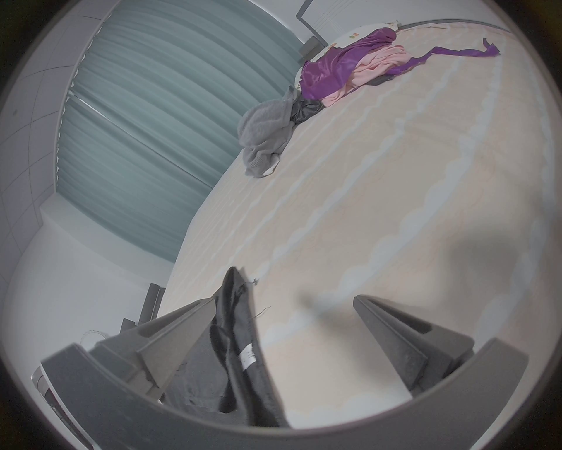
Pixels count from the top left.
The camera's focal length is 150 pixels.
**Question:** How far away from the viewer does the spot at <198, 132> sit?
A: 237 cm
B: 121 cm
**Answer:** B

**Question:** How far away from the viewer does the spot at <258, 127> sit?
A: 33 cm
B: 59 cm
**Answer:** A

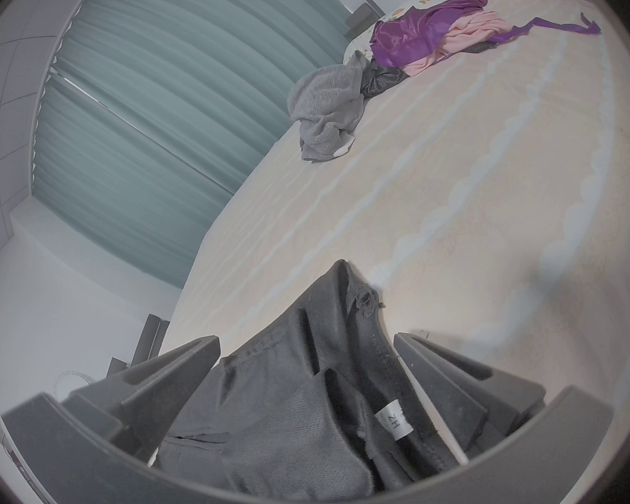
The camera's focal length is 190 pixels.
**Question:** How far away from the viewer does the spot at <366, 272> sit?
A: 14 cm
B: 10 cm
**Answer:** A

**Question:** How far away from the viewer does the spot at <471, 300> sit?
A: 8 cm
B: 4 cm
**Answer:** A

